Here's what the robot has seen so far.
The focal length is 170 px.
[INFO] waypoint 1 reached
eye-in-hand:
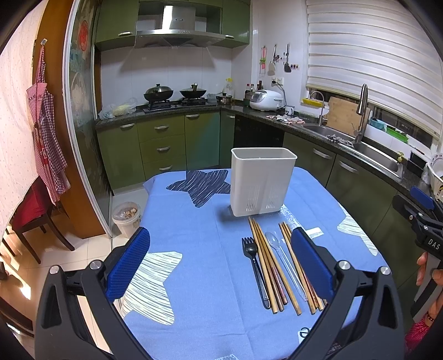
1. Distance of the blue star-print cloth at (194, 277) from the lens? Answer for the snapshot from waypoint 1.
Approx. 10.7 in.
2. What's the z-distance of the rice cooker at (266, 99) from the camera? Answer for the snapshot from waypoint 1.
Approx. 55.3 in.
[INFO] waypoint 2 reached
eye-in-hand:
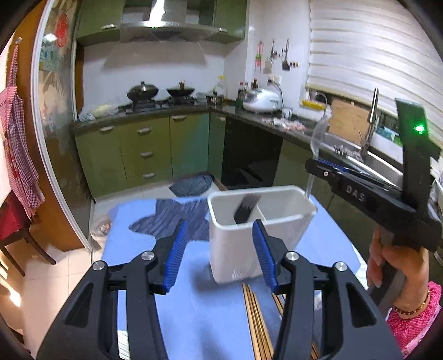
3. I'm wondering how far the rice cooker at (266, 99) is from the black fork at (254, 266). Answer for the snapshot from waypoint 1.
Approx. 58.4 in.
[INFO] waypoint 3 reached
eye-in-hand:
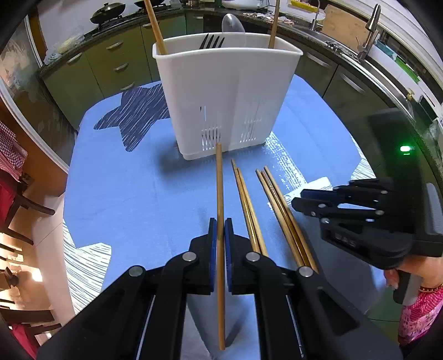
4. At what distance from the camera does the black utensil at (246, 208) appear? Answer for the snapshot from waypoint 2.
Approx. 9.6 in.
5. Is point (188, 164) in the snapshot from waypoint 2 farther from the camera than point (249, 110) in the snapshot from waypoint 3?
Yep.
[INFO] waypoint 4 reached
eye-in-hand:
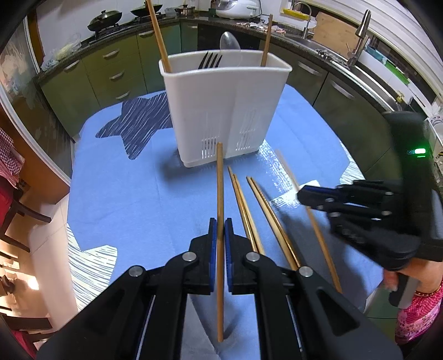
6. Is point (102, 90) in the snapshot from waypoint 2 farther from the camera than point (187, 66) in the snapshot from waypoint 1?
Nope.
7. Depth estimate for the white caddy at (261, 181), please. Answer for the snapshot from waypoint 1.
Approx. 14.3 in.
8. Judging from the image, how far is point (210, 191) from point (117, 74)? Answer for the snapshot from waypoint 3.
Approx. 58.3 in.
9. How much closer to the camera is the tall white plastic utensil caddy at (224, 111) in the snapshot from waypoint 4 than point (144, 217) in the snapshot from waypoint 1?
8.5 in.
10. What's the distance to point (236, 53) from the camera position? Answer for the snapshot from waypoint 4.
Approx. 6.6 in.
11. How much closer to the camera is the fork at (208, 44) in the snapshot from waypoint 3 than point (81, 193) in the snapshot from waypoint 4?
3.3 in.
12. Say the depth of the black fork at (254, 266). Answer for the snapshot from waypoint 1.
Approx. 11.5 in.
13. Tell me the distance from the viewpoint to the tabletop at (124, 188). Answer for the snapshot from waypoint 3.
Approx. 8.5 in.
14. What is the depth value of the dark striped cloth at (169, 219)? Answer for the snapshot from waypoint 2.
Approx. 15.3 in.
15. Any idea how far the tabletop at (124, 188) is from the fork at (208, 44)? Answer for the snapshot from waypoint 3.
Approx. 8.5 in.
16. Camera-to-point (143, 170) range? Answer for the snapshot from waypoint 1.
Approx. 64.4 in.
